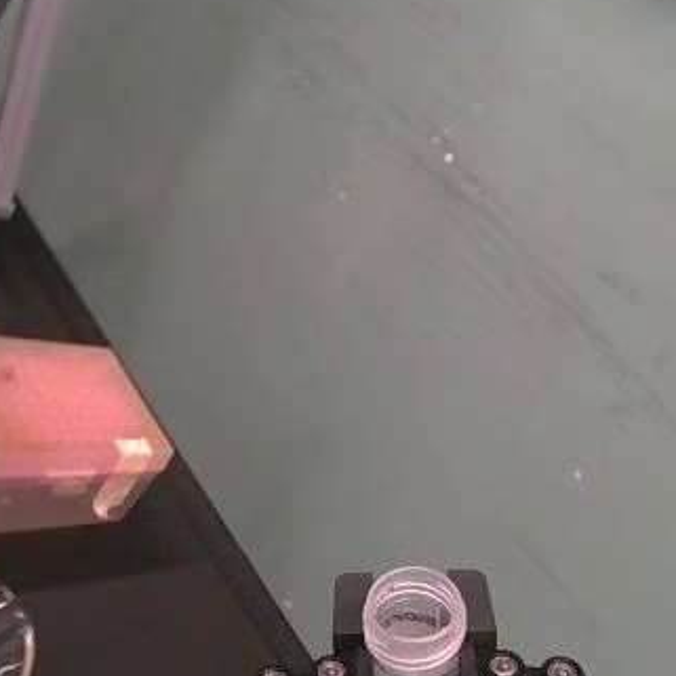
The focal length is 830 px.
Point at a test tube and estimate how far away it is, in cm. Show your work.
Position in the image: (415, 609)
Opposite edges: (373, 666), (458, 666)
Apparent size = 458 − 373 = 85 px
Physical size ≈ 1.4 cm
Distance = focal length × physical size ÷ apparent size = 830 × 1.4 ÷ 85 = 13.7 cm
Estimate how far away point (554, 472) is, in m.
0.749
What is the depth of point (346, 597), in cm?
14.7
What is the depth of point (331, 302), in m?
0.915
